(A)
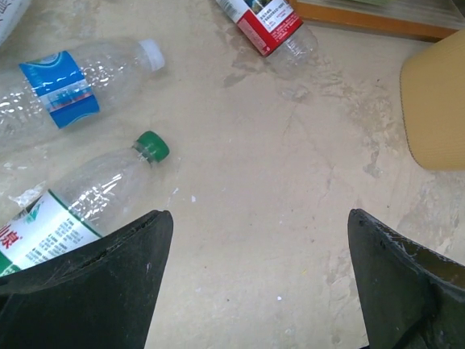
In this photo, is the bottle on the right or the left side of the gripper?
Left.
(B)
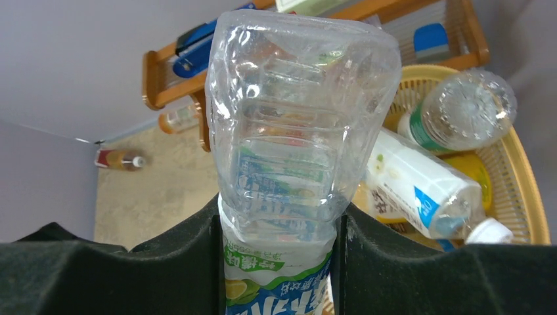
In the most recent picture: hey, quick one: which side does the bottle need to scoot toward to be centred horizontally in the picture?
Left.
